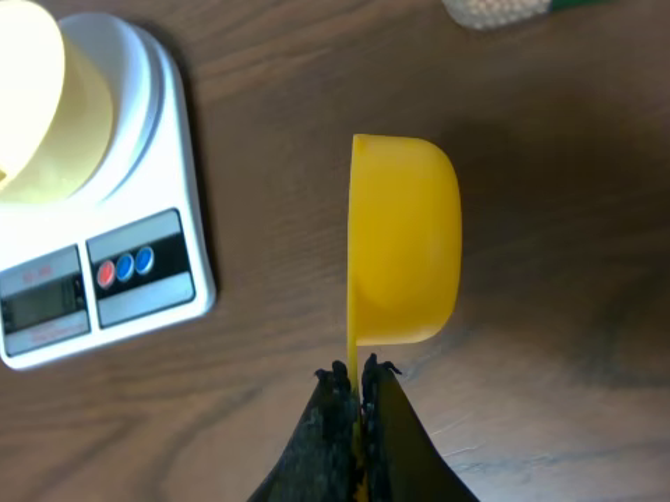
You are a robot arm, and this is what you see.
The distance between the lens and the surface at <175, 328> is 10.5 inches.
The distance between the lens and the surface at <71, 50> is 9.2 inches.
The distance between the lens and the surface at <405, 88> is 10.0 inches.
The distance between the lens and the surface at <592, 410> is 7.5 inches.
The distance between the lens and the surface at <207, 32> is 12.4 inches.
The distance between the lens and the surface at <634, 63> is 8.5 inches.
